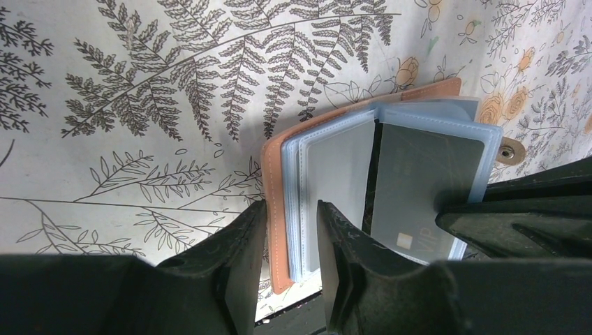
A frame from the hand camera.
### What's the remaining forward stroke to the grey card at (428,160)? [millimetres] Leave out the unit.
26

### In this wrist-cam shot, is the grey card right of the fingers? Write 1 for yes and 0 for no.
1

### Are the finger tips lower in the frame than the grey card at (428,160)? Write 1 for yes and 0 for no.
1

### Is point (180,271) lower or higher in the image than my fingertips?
lower

